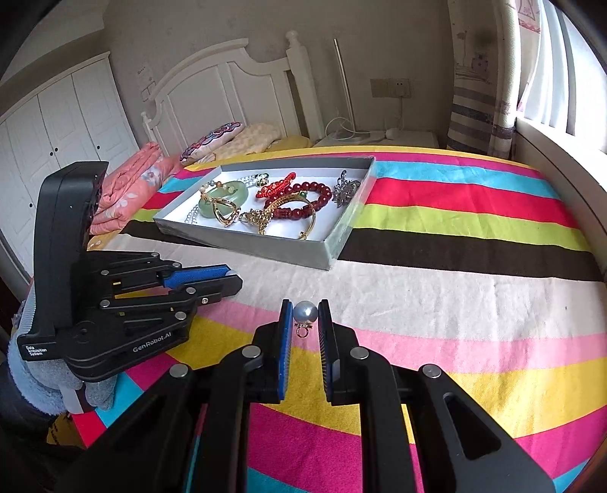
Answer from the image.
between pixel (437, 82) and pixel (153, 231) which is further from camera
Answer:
pixel (437, 82)
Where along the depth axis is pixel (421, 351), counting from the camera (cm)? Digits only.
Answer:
12.3
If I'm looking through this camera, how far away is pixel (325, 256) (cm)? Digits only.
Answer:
17.9
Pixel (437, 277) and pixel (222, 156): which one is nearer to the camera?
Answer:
pixel (437, 277)
